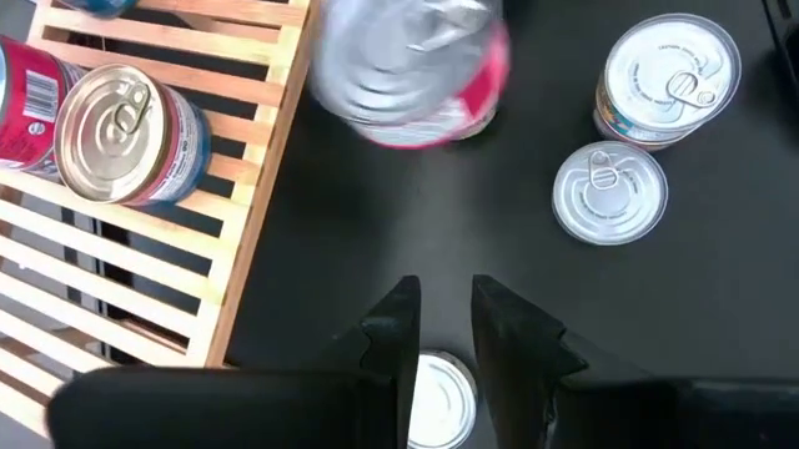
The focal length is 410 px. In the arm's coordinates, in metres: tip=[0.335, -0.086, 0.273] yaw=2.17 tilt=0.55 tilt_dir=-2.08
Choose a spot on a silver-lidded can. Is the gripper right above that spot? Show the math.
Silver-lidded can: at (440, 402)
Going straight down, the gripper lands at: (493, 287)
Offset right in the picture ~ -0.046 m
Offset up in the picture ~ -0.099 m
Picture right, in the arm's axes = (cos(yaw), sin(yaw)) = (cos(2.17), sin(2.17)) = (-0.564, 0.826)
Picture up, in the arm's axes = (-sin(yaw), cos(yaw)) = (-0.826, -0.564)
Move = offset right * picture right + offset up * picture up = -0.046 * (-0.564, 0.826) + (-0.099) * (-0.826, -0.564) = (0.108, 0.018) m
Goal = tip + move = (0.335, -0.086) + (0.108, 0.018) = (0.443, -0.068) m
Length of the move = sqrt(0.108**2 + 0.018**2) = 0.109 m
Lined up (within 0.02 m)? 0.109 >= 0.02, so no
